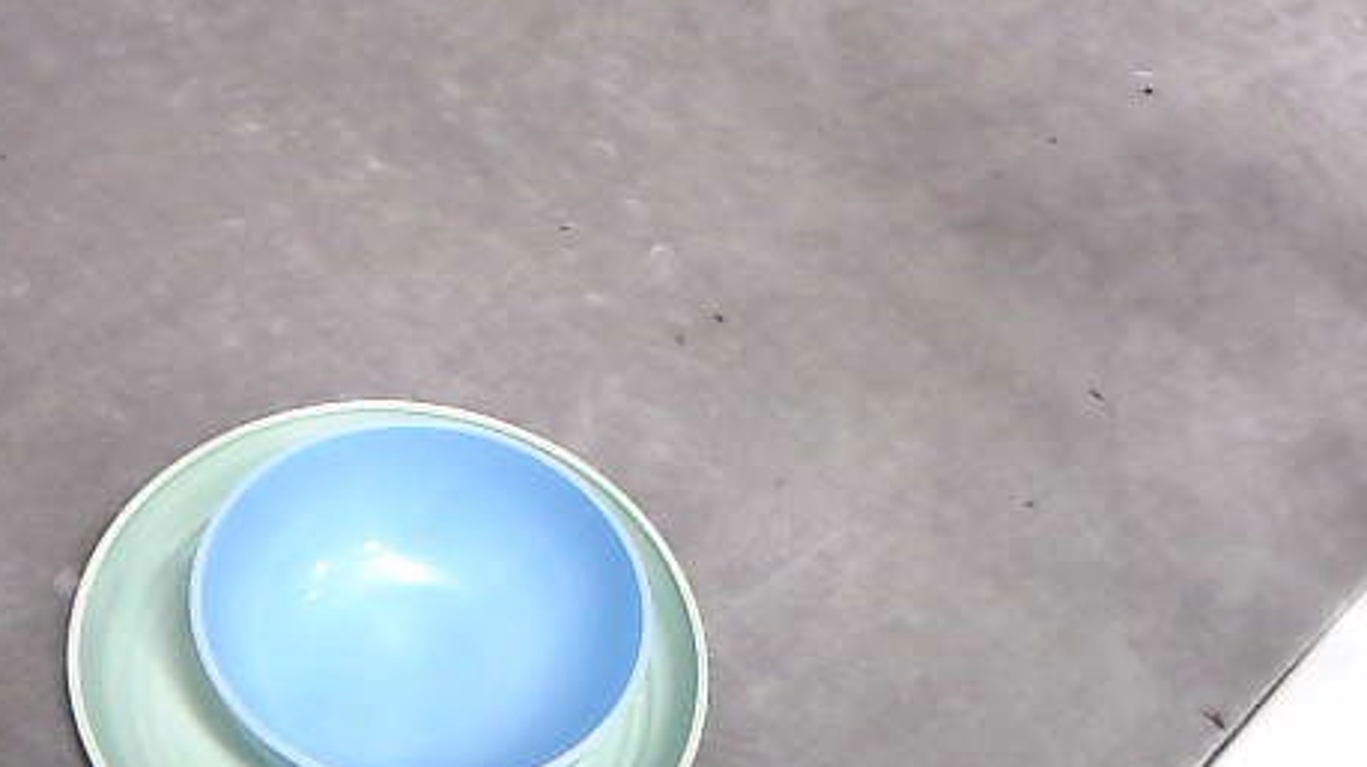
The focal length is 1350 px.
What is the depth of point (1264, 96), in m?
0.757
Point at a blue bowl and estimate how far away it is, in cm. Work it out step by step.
Location: (419, 604)
Edge pixels: (269, 463), (568, 762)
Size in the image = sqrt((568 - 269)^2 + (762 - 463)^2) = 423 px
Real size ≈ 13.8 cm
Distance from the camera = focal length * real size / size in the image = 1350 * 13.8 / 423 = 44.0 cm
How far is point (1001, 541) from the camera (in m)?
0.526
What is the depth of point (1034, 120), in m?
0.708
